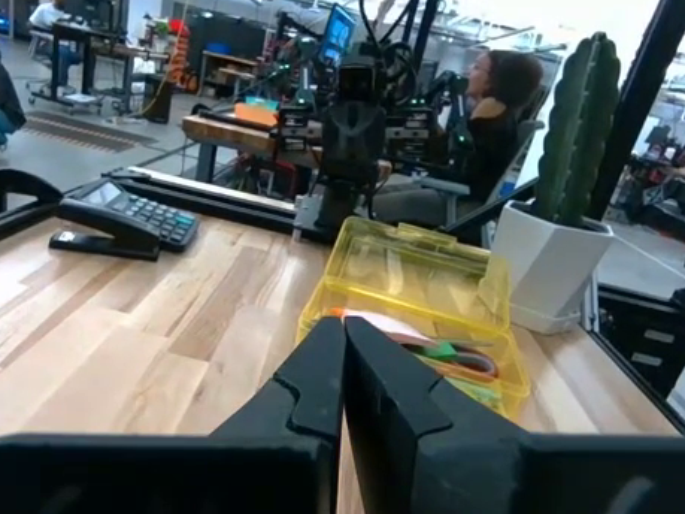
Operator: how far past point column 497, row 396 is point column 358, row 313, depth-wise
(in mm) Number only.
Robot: 89
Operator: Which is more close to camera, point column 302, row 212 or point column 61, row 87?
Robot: point column 302, row 212
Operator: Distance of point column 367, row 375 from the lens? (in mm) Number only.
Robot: 82
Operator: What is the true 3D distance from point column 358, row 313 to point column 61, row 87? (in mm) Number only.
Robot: 5900
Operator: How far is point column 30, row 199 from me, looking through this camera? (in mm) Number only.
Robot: 599
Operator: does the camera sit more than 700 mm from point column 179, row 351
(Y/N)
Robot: N
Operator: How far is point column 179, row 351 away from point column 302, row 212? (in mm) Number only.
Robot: 423
